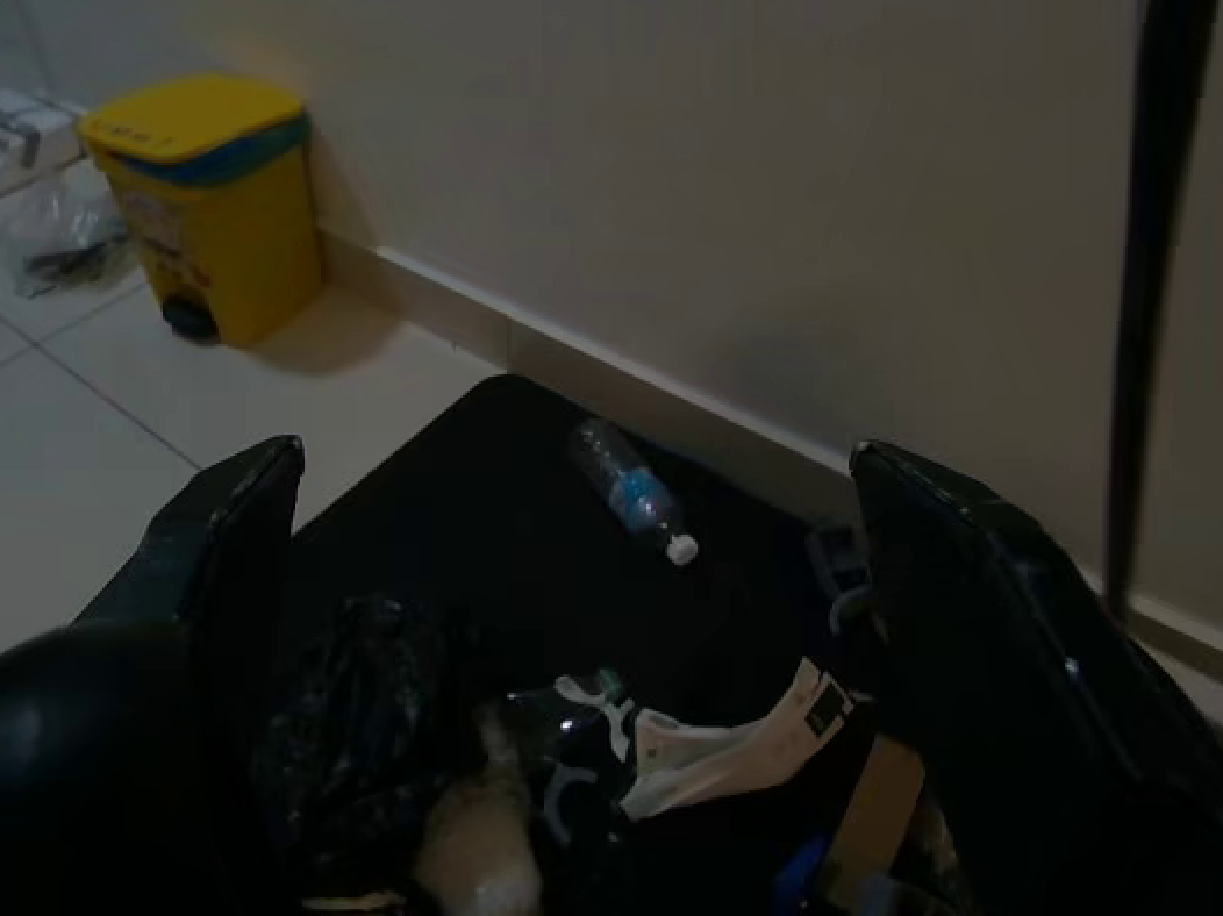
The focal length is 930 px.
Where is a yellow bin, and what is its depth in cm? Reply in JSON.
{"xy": [208, 196], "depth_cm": 92.4}
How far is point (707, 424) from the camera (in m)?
0.853
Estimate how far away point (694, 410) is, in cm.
85.4
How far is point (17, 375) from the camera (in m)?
1.017
